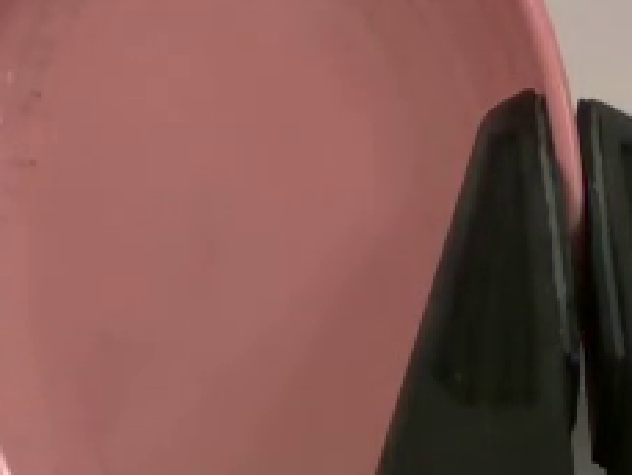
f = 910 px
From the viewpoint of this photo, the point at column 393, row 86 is 5.6 inches away.
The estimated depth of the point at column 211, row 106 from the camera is 6.8 inches.
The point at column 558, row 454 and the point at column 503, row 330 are 0.5 inches apart.
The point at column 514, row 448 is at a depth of 3.0 inches.
